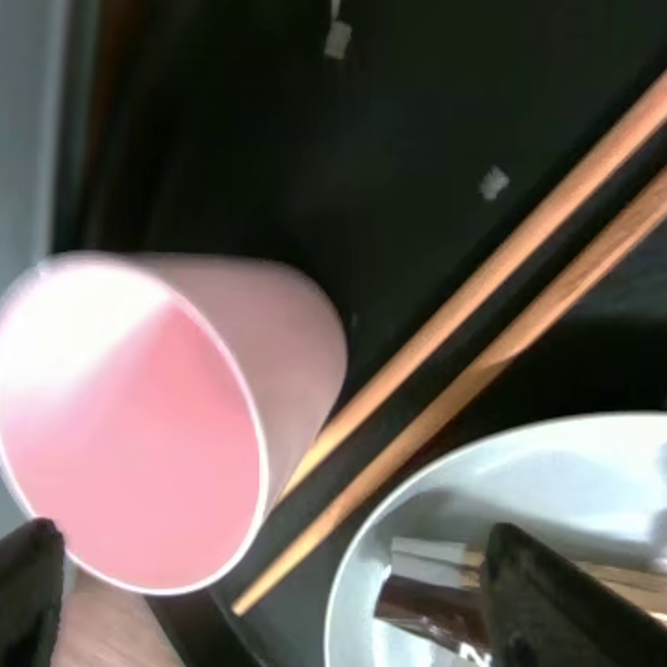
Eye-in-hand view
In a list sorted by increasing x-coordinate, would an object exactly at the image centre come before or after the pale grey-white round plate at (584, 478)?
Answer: Before
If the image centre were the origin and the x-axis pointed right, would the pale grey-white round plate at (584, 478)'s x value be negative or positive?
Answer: Positive
